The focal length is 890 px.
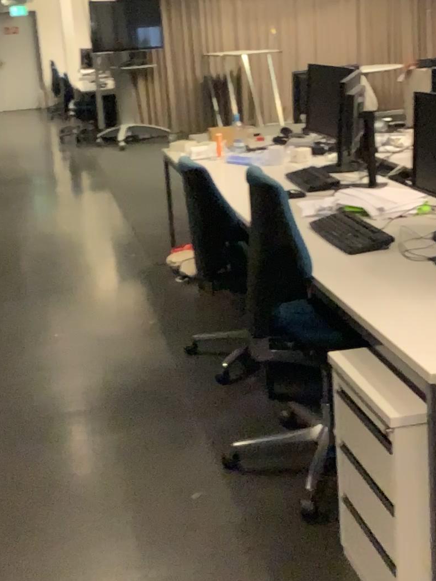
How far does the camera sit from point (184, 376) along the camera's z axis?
3.99m

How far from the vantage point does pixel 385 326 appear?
2333mm

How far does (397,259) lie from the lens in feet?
9.55

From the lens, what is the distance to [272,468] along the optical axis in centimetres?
306

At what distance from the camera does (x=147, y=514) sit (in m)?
2.90

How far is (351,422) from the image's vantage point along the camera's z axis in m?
2.40

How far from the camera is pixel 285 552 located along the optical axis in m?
2.68

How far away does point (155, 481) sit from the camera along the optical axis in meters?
3.11

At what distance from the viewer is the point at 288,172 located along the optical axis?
446cm

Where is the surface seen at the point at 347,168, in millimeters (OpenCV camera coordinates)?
(655, -617, 4506)

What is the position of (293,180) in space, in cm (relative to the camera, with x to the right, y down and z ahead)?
(36, -52, 423)
